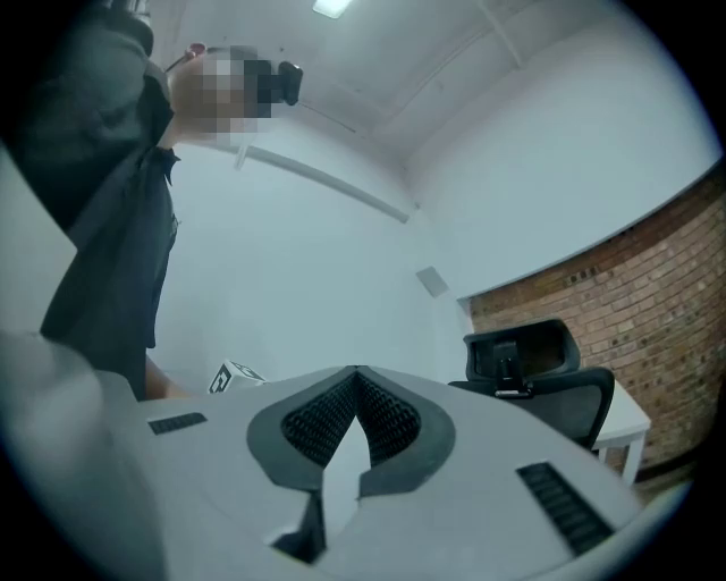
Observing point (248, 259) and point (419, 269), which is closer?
point (248, 259)

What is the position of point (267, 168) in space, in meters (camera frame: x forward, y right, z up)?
(0.811, -0.533, 0.672)

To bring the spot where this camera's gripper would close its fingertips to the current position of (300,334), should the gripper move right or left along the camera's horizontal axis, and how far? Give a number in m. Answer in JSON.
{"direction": "left", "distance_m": 0.235}

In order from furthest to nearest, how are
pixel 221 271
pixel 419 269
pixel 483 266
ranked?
pixel 419 269 → pixel 483 266 → pixel 221 271

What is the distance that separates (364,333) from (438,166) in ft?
5.511

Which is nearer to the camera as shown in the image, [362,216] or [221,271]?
[221,271]

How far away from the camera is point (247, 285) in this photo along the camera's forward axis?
607mm

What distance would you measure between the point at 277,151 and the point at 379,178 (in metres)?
0.879

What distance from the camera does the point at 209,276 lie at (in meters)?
0.527

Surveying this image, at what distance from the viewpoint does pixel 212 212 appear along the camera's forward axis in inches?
23.13

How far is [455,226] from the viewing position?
1.216 meters

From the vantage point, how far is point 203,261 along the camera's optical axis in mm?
526

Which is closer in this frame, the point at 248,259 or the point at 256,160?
the point at 248,259

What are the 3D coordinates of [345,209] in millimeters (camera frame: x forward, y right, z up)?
(1065, -91, 493)

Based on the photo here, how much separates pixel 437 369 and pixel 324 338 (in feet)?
2.743

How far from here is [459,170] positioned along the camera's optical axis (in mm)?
1195

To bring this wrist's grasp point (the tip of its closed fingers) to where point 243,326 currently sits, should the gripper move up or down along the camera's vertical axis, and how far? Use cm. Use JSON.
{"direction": "down", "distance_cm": 9.9}

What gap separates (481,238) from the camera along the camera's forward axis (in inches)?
40.77

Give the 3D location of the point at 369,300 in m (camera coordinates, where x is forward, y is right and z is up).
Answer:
(0.927, 0.053, -0.083)

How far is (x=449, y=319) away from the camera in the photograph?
1131 millimetres

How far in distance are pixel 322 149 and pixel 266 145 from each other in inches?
17.77

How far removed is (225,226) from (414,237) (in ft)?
4.413

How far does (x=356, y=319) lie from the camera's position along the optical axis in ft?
2.766

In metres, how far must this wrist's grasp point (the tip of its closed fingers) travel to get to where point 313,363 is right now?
0.634

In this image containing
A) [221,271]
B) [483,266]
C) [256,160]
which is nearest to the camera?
[221,271]

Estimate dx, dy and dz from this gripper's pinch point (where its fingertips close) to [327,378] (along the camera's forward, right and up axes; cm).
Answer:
(-1.6, -1.1, 0.0)

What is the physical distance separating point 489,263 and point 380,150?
165.7cm
